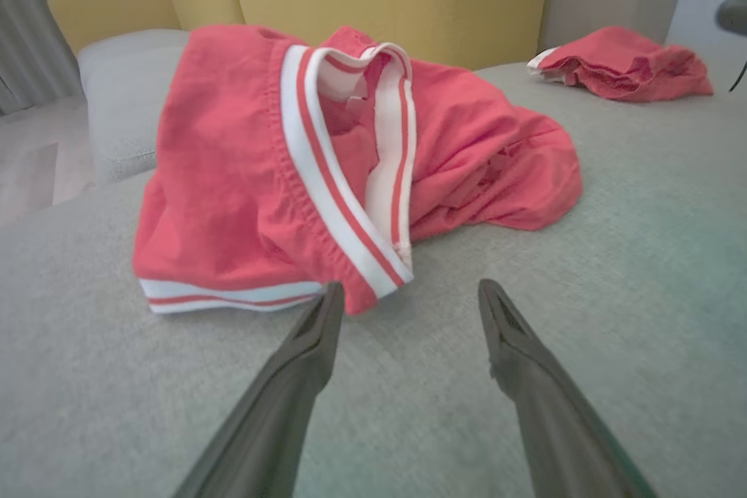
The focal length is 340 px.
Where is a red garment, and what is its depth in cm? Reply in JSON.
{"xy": [330, 161], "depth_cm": 12.6}
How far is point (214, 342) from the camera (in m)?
0.149
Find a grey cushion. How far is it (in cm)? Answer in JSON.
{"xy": [678, 289], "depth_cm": 17.0}
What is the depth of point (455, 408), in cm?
12.8
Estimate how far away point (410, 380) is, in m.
0.135
